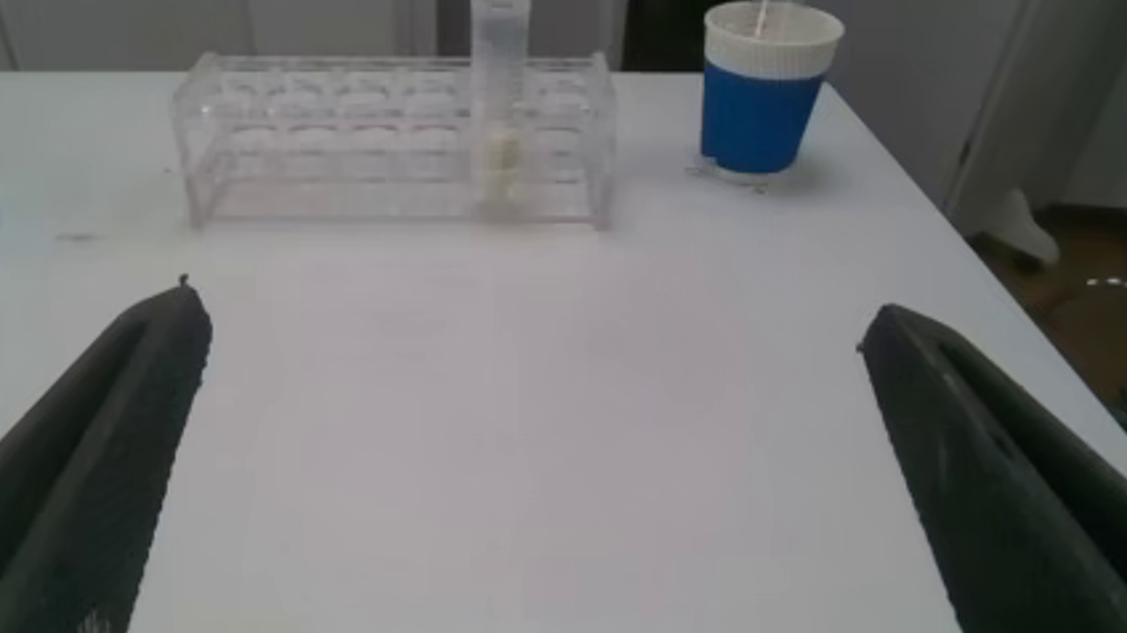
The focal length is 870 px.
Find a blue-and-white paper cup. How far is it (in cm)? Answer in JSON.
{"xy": [769, 70], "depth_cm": 48.1}
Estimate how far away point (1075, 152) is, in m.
1.75
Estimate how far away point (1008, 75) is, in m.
1.43
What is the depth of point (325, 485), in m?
0.34
